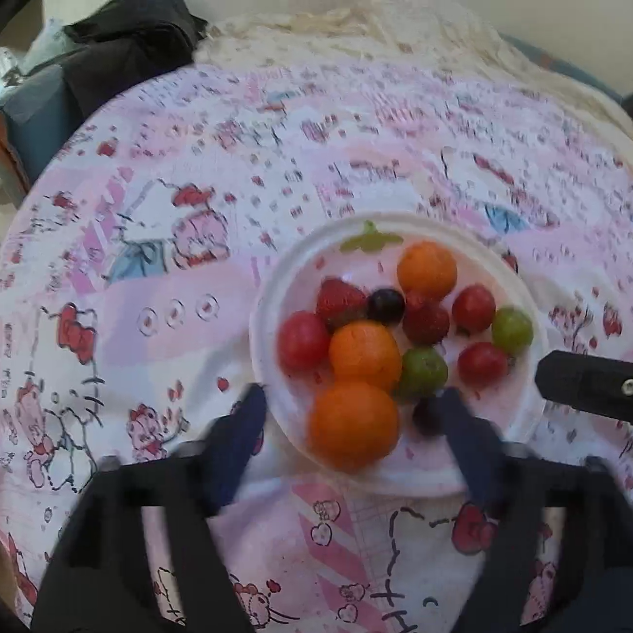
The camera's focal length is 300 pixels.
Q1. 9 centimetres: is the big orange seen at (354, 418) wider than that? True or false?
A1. False

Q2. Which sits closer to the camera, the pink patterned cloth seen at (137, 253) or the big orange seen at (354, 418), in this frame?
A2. The big orange

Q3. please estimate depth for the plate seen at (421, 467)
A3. ~145 millimetres

